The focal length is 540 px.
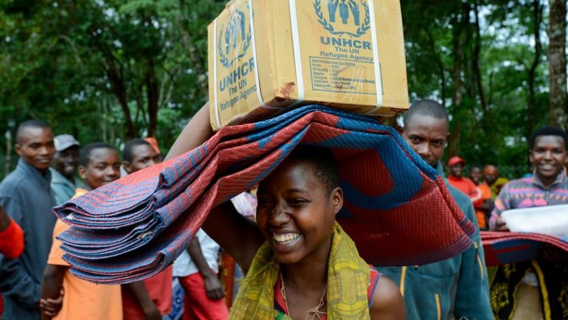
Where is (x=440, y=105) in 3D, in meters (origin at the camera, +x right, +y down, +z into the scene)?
(0.89, -0.31, 3.10)

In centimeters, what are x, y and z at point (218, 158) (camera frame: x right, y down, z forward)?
(-18, 0, 148)

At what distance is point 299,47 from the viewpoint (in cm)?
153

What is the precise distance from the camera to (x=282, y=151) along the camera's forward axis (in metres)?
1.52

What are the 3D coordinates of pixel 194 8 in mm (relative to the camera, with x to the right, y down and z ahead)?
(-1406, -2372, 8526)

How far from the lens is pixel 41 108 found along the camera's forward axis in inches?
540

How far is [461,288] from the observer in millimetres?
2841

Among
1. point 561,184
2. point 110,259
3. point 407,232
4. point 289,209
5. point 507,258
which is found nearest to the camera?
point 110,259

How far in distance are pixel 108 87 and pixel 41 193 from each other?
42.1 feet

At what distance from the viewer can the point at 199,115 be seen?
201cm

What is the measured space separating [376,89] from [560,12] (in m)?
6.88

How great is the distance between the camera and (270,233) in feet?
5.97

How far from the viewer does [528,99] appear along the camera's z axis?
521 inches

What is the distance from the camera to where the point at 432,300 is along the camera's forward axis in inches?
106

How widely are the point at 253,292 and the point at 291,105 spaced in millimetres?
708

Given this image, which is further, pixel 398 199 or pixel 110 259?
pixel 398 199

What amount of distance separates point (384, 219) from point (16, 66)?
11.2 meters

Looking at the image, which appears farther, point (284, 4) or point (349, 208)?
point (349, 208)

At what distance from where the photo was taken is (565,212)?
11.0ft

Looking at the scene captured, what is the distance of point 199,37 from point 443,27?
5322 mm

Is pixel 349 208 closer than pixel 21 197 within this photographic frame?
Yes

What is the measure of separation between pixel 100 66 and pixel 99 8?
2.30 meters

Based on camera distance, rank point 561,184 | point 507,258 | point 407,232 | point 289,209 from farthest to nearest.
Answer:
point 561,184 > point 507,258 > point 407,232 > point 289,209
